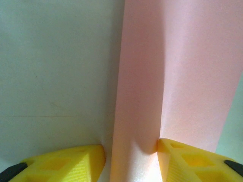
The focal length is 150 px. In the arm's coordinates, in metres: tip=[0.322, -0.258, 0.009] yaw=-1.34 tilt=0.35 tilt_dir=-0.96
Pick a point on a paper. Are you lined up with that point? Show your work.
Paper: pixel (182, 76)
Going straight down, the gripper lands at: (124, 146)
Gap right in the image ≈ 0.031 m
Gap up in the image ≈ 0.044 m
Image right, in the arm's axes = (cos(yaw), sin(yaw)) = (cos(-1.34), sin(-1.34)) = (0.229, -0.973)
Image up, in the arm's axes = (-sin(yaw), cos(yaw)) = (0.973, 0.229)
Move = gap right × image right + gap up × image up = 0.031 × (0.229, -0.973) + 0.044 × (0.973, 0.229) = (0.050, -0.020) m
Target = tip + move = (0.322, -0.258) + (0.050, -0.020) = (0.372, -0.278) m
Length of the move = √(0.050² + (-0.020)²) = 0.054 m
Lined up (within 0.02 m)? 0.054 ≥ 0.02, so no
